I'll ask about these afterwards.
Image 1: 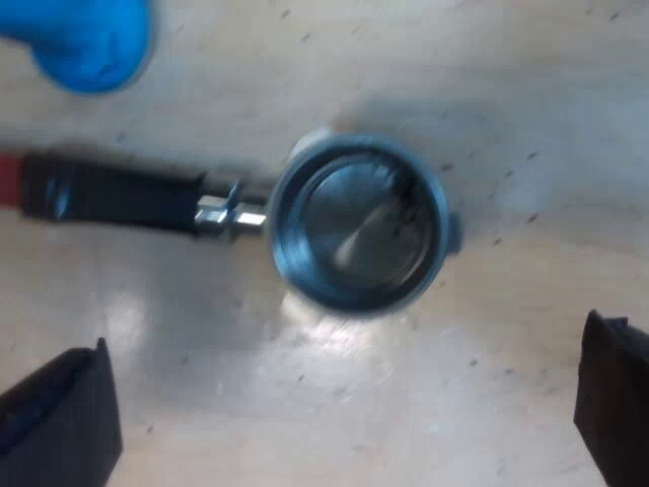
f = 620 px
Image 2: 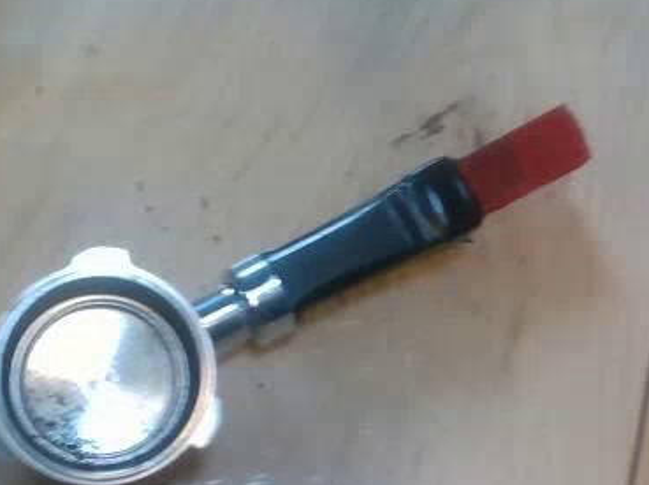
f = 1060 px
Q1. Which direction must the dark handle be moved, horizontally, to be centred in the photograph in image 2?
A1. left

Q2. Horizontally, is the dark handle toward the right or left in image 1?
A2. left

